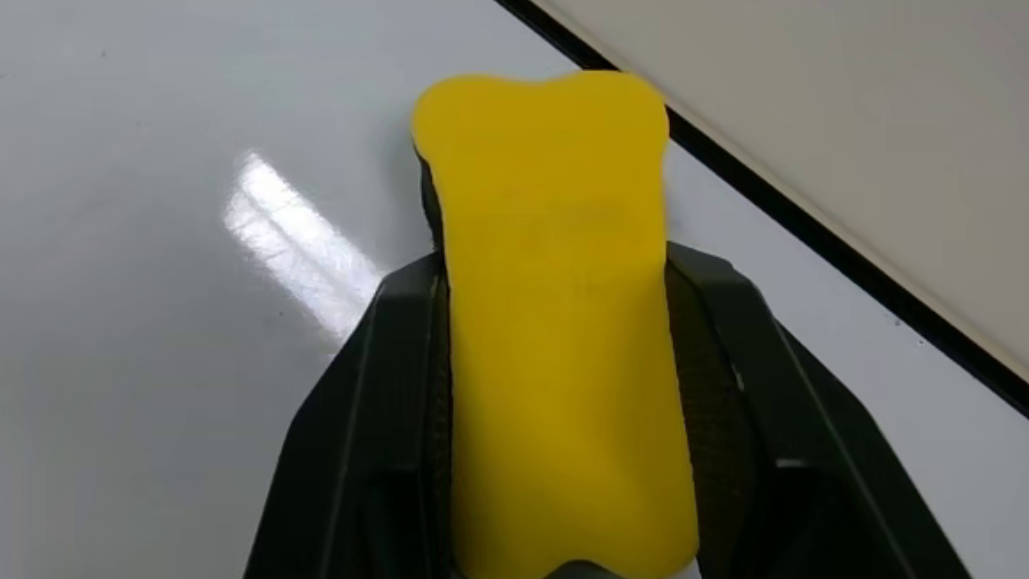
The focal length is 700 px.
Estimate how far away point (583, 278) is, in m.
0.09
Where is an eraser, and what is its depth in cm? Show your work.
Pixel: (557, 321)
Edges: (535, 81), (572, 560)
Span in pixels = √((572 − 535)² + (560 − 81)²) = 480 px
Physical span ≈ 6.2 cm
Distance = focal length × physical span / span in pixels = 700 × 6.2 / 480 = 9.0 cm
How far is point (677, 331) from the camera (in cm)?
8.6
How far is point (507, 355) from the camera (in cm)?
8.6
